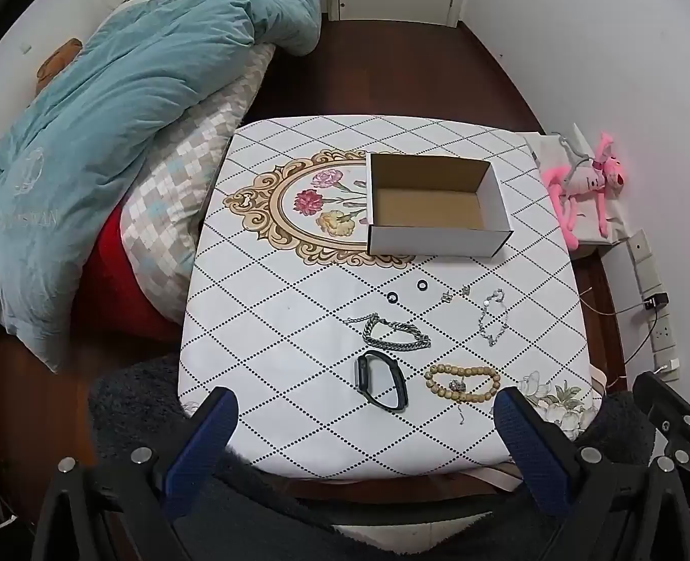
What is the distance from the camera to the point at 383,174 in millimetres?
432

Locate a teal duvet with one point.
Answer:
(109,106)

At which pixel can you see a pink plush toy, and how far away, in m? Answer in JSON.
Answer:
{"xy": [589, 182], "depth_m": 0.685}

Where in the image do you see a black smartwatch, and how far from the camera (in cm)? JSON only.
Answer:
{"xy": [382, 380], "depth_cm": 34.4}

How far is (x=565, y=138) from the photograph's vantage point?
2.591ft

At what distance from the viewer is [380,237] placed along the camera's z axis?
1.235 ft

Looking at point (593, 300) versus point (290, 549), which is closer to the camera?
point (290, 549)

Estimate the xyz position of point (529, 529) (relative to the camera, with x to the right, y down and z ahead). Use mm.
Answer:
(190, 259, 200)

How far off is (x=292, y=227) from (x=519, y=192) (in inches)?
14.63

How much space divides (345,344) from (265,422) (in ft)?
0.44

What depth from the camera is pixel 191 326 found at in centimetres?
37.5

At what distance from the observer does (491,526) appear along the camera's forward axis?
0.24 m

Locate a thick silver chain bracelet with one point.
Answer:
[394,334]

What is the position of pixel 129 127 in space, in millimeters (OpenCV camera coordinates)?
(-341, -245, 357)

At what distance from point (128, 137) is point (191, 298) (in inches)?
11.19

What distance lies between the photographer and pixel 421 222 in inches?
16.63

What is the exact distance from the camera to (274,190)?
45.6cm

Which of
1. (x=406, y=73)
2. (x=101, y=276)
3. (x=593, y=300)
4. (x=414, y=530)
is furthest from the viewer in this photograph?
(x=406, y=73)

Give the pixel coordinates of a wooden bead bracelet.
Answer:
[463,384]

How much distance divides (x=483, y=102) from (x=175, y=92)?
135.9 centimetres

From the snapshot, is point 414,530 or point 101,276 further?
point 101,276

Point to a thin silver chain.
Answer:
(493, 316)

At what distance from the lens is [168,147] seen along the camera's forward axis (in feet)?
1.53
